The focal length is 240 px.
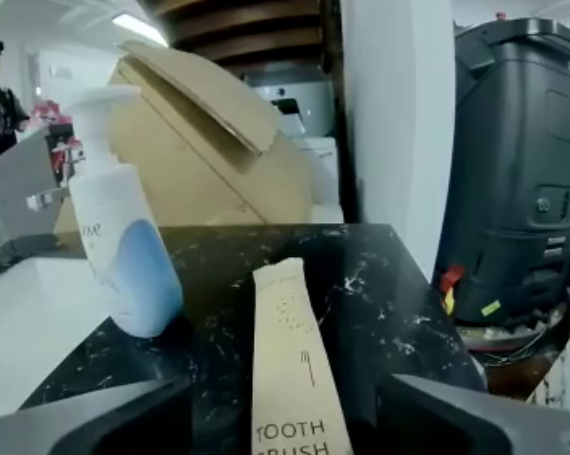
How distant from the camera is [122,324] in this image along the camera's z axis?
0.158m

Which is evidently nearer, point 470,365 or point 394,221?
point 470,365

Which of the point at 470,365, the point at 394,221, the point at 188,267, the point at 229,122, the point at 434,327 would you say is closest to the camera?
the point at 470,365

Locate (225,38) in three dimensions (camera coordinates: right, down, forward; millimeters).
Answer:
(-515, -1654, 1851)

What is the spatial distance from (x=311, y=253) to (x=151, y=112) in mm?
313

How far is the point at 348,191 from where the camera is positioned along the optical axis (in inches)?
73.93

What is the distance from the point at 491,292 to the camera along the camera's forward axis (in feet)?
1.974

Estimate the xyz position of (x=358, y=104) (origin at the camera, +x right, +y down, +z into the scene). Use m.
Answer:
(0.419, -0.722, 1.326)

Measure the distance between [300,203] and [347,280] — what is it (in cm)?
35.1

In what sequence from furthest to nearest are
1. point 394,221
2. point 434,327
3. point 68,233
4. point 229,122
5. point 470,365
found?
point 394,221
point 68,233
point 229,122
point 434,327
point 470,365

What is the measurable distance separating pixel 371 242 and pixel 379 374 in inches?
7.73

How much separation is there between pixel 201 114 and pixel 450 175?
0.729 meters

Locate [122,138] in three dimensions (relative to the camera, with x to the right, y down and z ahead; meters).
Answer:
(-0.276, -0.156, 0.369)

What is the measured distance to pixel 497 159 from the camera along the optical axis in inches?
21.37

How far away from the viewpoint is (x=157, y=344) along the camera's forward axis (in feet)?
0.533

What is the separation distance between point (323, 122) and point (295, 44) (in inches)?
43.62

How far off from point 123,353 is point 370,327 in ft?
0.614

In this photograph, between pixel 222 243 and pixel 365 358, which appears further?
pixel 222 243

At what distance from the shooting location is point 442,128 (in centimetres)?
48.4

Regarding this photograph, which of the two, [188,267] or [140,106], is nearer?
[188,267]

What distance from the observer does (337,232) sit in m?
0.337

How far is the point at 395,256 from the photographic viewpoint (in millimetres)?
260

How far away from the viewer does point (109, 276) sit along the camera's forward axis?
14.3 centimetres
